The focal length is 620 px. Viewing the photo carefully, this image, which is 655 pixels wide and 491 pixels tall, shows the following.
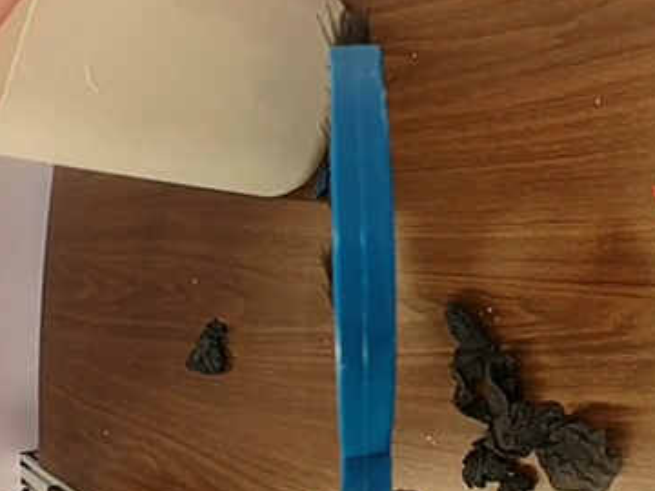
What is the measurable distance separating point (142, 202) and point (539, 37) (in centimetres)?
45.5

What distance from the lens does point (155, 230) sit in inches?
25.17

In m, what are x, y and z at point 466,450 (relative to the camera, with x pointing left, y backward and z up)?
(-0.091, -0.388, -0.137)

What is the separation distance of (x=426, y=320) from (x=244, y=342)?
0.184 m

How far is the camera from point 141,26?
1.068 feet

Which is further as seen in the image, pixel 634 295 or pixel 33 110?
pixel 634 295

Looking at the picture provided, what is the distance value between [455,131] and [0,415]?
75.7 cm

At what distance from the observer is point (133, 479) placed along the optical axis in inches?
24.98

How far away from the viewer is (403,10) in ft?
1.492

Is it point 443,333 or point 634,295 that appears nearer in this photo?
point 634,295

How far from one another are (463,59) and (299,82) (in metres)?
0.119

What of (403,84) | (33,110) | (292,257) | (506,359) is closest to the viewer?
(33,110)

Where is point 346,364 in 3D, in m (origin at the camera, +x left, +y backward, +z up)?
(-0.002, -0.079, -0.015)

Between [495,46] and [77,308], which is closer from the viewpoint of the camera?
[495,46]

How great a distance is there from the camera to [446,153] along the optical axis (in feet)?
1.372

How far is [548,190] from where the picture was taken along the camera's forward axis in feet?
1.206

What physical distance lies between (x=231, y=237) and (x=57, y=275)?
372 millimetres

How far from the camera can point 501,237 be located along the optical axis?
38.7 cm

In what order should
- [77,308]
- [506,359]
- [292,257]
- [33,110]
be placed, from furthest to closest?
[77,308]
[292,257]
[506,359]
[33,110]

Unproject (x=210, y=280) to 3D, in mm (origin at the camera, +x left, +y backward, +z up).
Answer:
(109, -571, -34)

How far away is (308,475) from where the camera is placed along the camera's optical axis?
18.57 inches

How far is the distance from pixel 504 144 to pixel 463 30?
9.5 centimetres

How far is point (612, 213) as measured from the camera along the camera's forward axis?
1.113 feet
